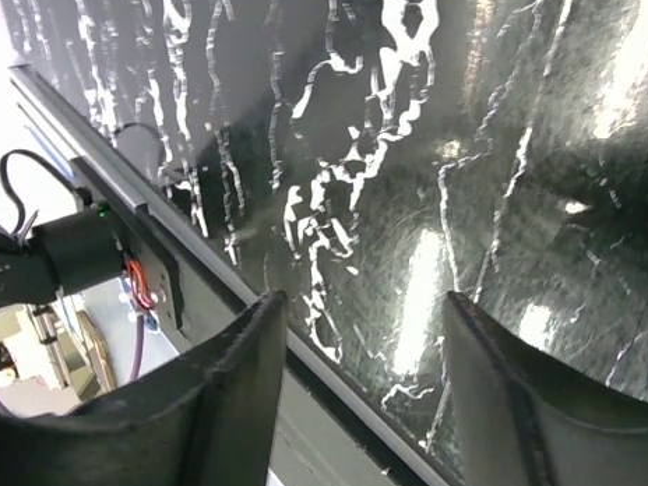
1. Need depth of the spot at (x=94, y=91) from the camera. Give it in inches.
16.9
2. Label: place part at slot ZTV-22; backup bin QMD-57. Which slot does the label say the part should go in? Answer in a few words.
Slot ZTV-22
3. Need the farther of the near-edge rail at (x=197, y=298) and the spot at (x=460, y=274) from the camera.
near-edge rail at (x=197, y=298)
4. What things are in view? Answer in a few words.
Gripper fingers, glossy dark veined surface, dark rail, black cylinder, wires
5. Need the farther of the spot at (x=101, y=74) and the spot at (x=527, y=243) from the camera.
spot at (x=101, y=74)
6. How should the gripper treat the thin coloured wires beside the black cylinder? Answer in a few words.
Avoid snagging or pulling them
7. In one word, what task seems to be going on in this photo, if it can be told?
Unclear
